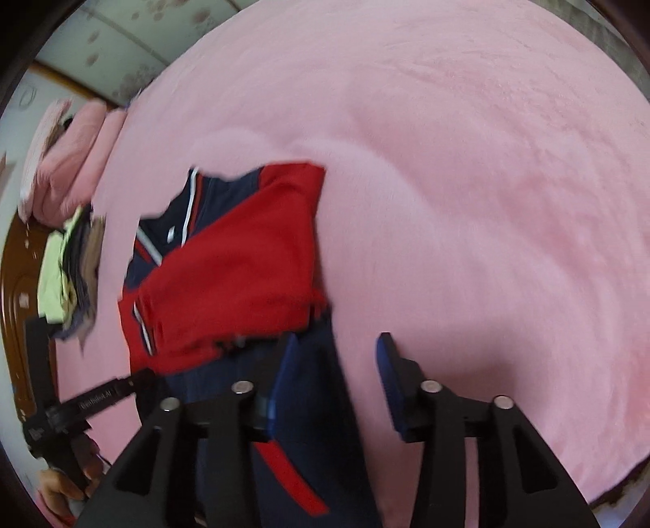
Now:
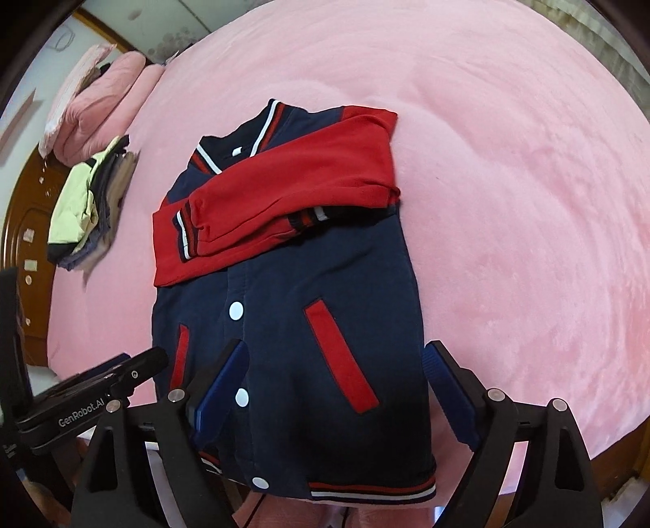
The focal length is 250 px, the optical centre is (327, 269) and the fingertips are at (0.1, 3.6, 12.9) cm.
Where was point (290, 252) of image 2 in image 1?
[228, 366]
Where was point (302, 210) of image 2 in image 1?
[225, 329]
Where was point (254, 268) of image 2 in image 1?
[201, 377]
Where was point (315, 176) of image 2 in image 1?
[235, 278]
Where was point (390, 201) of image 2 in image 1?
[313, 314]
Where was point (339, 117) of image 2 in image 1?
[256, 185]
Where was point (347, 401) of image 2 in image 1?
[301, 508]
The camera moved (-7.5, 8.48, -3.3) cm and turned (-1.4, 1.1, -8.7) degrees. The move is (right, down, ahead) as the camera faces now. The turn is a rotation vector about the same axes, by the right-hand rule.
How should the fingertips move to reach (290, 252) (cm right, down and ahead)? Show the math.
Match in image 1: (228, 366)
Lens distortion: too large to triangulate
Depth: about 24.4 cm
Right of the camera = (x - centre x) * depth / focal length = (290 - 327) * 24.4 / 250 = -3.6 cm
Down from the camera = (y - centre y) * depth / focal length = (252 - 269) * 24.4 / 250 = -1.7 cm
From the fingertips = (right, down, depth) - fingertips = (-3.6, -1.7, 24.4) - (0.1, 3.6, 12.9) = (-3.7, -5.3, 11.5) cm
Would the fingertips close on that exact spot? no
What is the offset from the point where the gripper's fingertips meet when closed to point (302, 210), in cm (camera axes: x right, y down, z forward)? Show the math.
Match in image 1: (225, 329)
Lens distortion: too large to triangulate
Depth: about 22.8 cm
Right of the camera: about -2.3 cm
Down from the camera: about -5.6 cm
From the fingertips = (right, down, depth) - fingertips = (-2.3, -5.6, 22.8) - (0.1, 3.6, 12.9) = (-2.4, -9.2, 9.9) cm
Would the fingertips close on that exact spot? no
